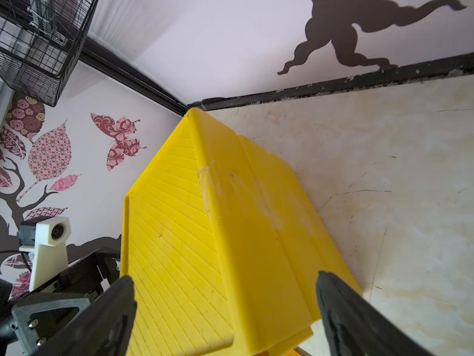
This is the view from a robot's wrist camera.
| finger-to-chest located at (x=226, y=231) gap | 4.3 centimetres |
